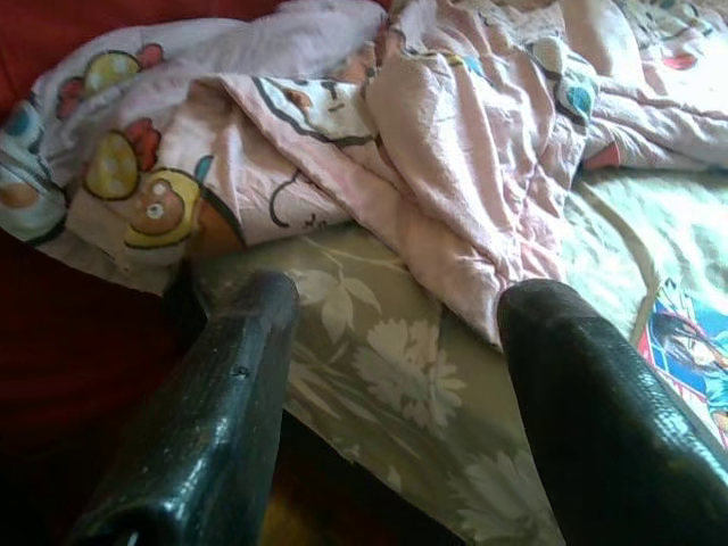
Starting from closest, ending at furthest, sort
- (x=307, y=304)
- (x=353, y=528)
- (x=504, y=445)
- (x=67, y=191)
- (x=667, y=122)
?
(x=504, y=445) < (x=307, y=304) < (x=67, y=191) < (x=667, y=122) < (x=353, y=528)

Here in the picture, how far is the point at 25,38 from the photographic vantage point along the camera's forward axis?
1.393 ft

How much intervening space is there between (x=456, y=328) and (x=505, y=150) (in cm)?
19.0

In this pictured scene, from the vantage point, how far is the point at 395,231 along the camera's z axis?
1.325 feet

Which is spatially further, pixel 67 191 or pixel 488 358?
pixel 67 191

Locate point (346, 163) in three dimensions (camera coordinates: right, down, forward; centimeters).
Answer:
(-1.6, -10.2, 43.3)

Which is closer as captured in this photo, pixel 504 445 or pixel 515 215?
pixel 504 445

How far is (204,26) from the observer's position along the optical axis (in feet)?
1.783

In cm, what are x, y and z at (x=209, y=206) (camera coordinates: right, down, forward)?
(-13.0, -5.5, 38.9)

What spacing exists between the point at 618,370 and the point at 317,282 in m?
0.351

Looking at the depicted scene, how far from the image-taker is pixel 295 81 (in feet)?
1.572

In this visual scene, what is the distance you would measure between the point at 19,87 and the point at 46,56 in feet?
0.128

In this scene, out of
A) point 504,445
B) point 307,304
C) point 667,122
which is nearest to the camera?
point 504,445

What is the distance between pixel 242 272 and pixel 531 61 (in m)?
0.386

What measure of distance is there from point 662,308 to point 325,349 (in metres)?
0.292

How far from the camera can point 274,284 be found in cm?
9.2

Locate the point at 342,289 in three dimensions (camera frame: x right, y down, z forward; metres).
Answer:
(-0.018, 0.015, 0.399)

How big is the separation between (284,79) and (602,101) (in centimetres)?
36.6

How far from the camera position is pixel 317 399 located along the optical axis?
473mm

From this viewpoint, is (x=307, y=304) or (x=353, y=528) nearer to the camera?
(x=307, y=304)

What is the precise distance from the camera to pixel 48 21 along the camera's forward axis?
17.01 inches

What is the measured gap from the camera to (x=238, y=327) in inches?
2.83

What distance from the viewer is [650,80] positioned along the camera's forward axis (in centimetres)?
68.4
